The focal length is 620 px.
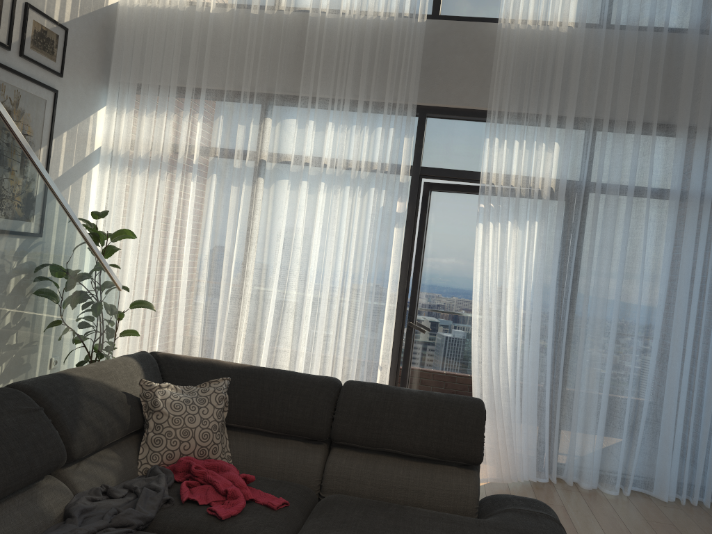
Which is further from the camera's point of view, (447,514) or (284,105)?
(284,105)

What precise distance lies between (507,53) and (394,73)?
0.77 meters

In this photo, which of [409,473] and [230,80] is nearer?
[409,473]

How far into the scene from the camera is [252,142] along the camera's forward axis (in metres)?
4.42

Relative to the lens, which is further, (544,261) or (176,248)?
(176,248)

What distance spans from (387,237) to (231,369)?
69.6 inches

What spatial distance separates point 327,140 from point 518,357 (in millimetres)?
2026

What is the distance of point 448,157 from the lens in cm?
451

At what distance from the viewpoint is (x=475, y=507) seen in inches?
96.7

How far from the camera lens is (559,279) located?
4.17m

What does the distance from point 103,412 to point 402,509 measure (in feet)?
3.82

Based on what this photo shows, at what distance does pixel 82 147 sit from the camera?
4480 mm

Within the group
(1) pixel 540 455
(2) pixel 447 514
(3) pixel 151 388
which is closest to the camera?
(2) pixel 447 514

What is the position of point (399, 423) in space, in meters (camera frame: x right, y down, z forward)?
(0.18, 0.66, 2.61)

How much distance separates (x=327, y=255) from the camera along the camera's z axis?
171 inches

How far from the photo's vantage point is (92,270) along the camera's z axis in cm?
276

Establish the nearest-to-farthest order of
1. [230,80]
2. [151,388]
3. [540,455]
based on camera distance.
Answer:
[151,388]
[540,455]
[230,80]

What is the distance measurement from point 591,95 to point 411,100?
3.87ft

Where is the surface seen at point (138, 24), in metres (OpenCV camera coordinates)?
(-1.60, -1.79, 4.55)

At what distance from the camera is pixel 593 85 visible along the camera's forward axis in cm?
402

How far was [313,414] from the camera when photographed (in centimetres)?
266

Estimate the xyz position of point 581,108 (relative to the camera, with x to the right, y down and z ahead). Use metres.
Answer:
(1.49, -1.05, 4.07)

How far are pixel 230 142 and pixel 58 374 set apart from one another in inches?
103
